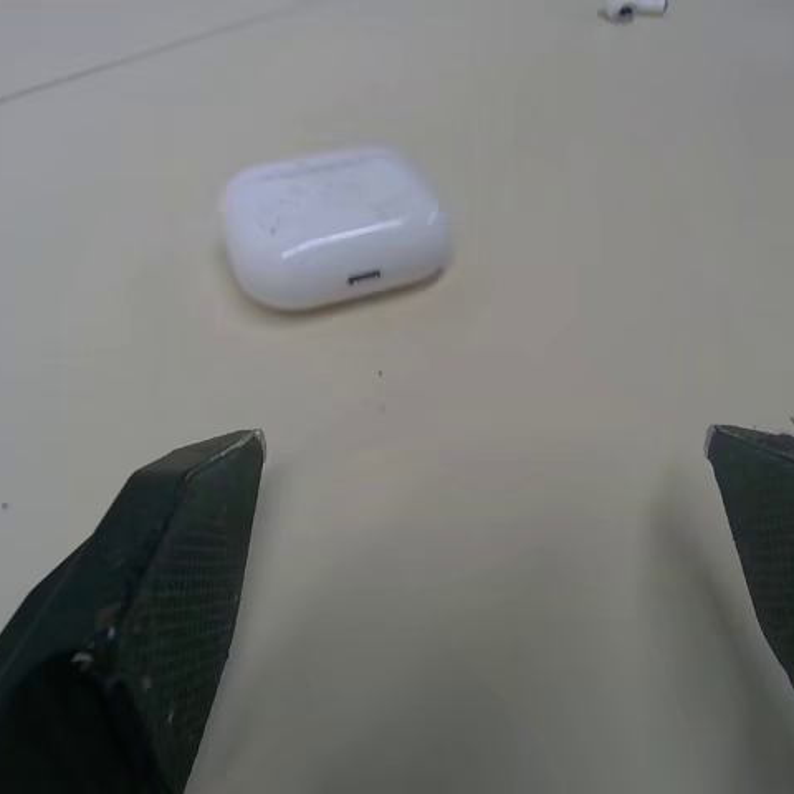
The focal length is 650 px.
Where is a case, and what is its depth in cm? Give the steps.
Location: (338, 227)
Edges: (227, 247), (440, 210)
Apparent size = √((440 - 227)² + (247 - 210)²) = 216 px
Real size ≈ 4.8 cm
Distance from the camera = focal length · real size / apparent size = 650 · 4.8 / 216 = 14.4 cm
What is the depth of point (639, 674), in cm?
9.8
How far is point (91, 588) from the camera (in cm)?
6.0
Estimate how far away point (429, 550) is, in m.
0.110
